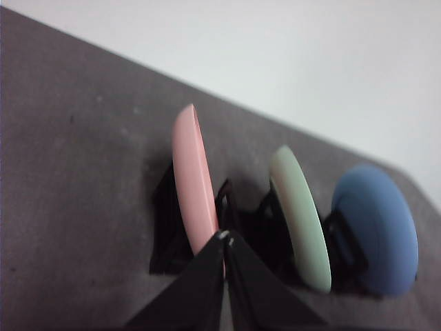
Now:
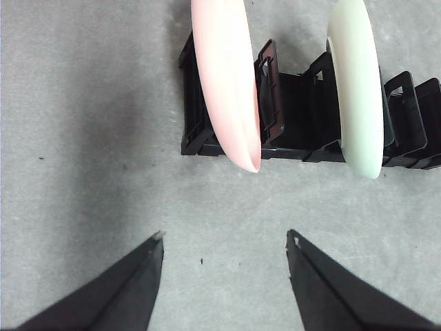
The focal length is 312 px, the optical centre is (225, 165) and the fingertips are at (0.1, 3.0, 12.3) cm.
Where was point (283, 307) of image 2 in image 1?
out of view
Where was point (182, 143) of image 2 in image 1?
[151, 262]
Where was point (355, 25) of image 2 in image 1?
[288, 164]
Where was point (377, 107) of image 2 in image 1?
[318, 227]
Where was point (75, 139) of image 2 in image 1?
[49, 255]
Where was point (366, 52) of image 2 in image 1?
[300, 184]
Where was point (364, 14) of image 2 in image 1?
[293, 158]
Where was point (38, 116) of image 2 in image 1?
[19, 232]
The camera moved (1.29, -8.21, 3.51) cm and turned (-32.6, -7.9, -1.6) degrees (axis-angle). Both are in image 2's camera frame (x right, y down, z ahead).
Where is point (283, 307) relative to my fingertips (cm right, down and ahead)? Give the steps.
In image 1: out of view, so can't triangulate
Estimated depth: about 34.2 cm
Right of the camera: about 6.3 cm
Down from the camera: about 15.4 cm
Offset = (right, down, depth) - fingertips = (6.3, 15.4, 34.2) - (0.1, 3.0, 12.3) = (6.2, 12.4, 21.9) cm
Would closing now pinch that exact spot? no
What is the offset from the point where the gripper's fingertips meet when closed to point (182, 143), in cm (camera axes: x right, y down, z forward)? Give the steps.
In image 1: (151, 262)
Lens distortion: small
Without the rotation = (151, 262) rotated by (32.6, 7.9, 1.6) degrees = (197, 78)
Shift in y = 78 - 143 = -65 px
Pixels from centre = 78 - 165 = -87 px
Depth = (focal length * move down - pixels from centre * move ahead) / shift = (312 * (-8.21) - (-87) * 3.51) / (-65) = (-2561.52 - (-305.37)) / (-65) = -2256.15 / (-65) = 34.7 cm
Right of the camera = (x - centre x) * depth / focal length = (182 - 225) * 34.7 / 312 = -4.8 cm
Down from the camera = (y - centre y) * depth / focal length = (143 - 165) * 34.7 / 312 = -2.4 cm
Offset = (right, down, depth) - fingertips = (-4.8, -2.4, 34.7) - (0.1, 3.0, 12.3) = (-4.9, -5.4, 22.4) cm
Would closing now pinch that exact spot? no
